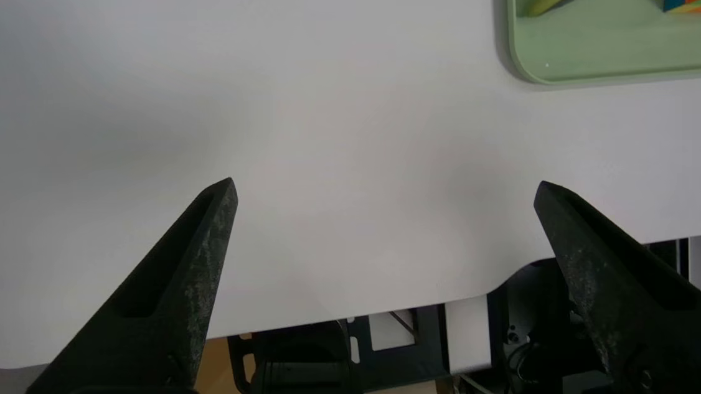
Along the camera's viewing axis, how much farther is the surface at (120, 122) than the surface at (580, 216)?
Something like 18.3 centimeters.
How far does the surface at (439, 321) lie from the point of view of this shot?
43.5 centimeters, roughly.
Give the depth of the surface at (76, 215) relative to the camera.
It's about 28.9 centimeters away.
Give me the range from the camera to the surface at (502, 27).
Somewhere near 31.4 centimeters.
